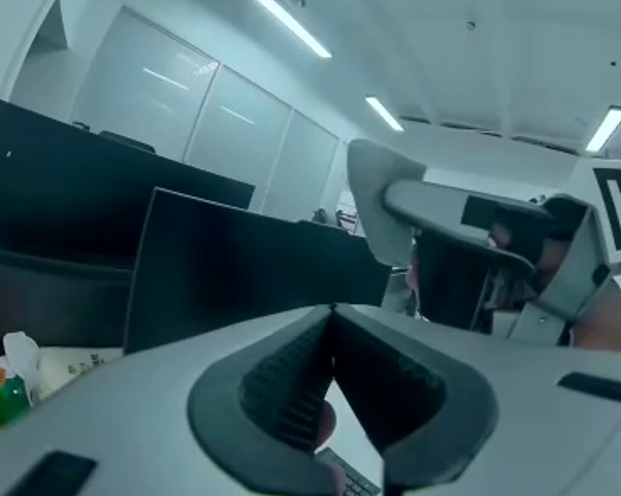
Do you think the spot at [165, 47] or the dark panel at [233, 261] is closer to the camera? the dark panel at [233, 261]
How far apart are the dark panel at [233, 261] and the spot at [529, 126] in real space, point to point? around 5.37 meters
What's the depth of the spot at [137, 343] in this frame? around 0.29 meters
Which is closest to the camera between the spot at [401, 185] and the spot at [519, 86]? the spot at [401, 185]
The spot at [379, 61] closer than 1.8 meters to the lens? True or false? false
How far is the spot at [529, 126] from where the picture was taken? around 3.27 meters
